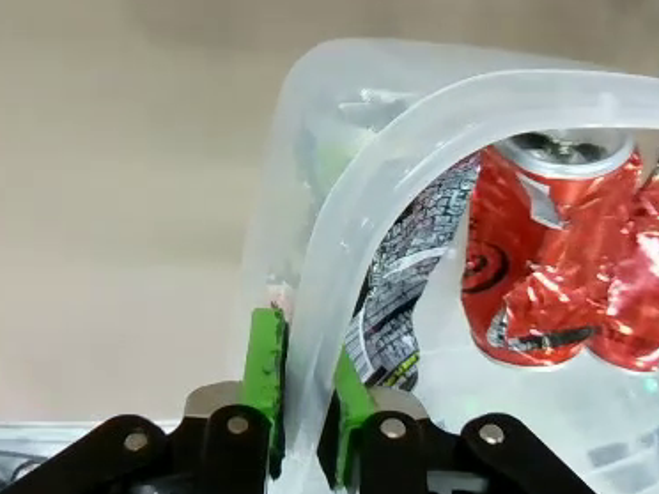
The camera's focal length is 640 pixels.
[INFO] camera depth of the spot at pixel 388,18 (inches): 13.3
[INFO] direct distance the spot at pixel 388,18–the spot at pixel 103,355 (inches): 11.3
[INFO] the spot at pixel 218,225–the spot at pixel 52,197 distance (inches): 4.0
